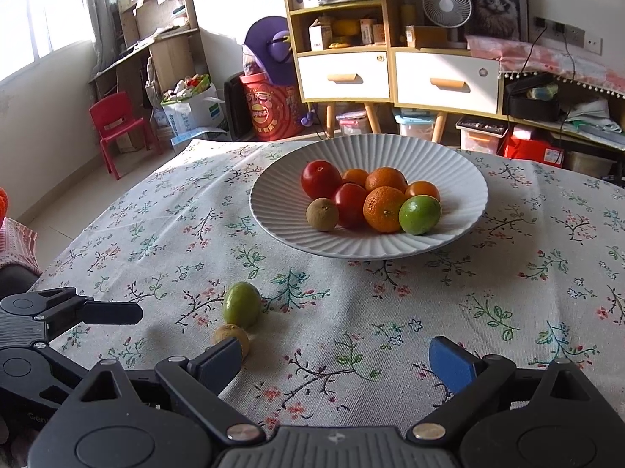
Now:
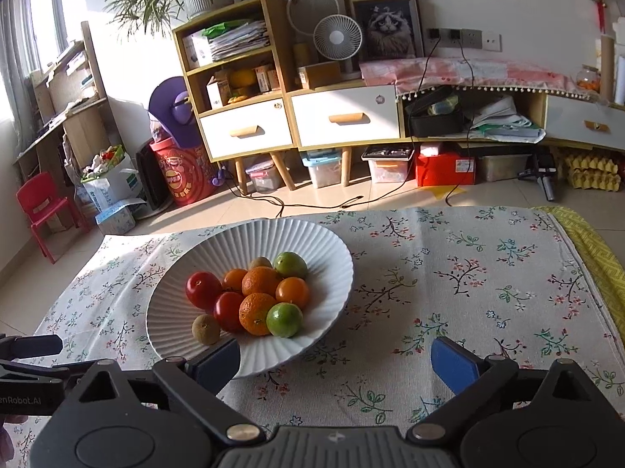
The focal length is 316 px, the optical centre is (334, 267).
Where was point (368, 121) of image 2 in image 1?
[468, 90]
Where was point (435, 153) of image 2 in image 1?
[527, 138]
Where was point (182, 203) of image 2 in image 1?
[264, 138]
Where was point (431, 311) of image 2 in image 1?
[551, 247]
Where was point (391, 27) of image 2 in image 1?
[499, 7]
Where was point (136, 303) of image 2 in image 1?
[227, 194]
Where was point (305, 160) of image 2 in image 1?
[398, 117]
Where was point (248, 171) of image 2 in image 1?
[338, 118]
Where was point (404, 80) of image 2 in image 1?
[509, 59]
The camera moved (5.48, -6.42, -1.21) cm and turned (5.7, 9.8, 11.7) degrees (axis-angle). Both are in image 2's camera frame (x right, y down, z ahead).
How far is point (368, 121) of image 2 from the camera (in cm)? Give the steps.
Same point in image 1: (468, 90)
Lens distortion: too large to triangulate
Depth ≈ 97.6 cm
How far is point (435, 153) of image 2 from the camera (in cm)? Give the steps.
Same point in image 1: (527, 138)
Lens distortion: too large to triangulate
Depth ≈ 101.5 cm
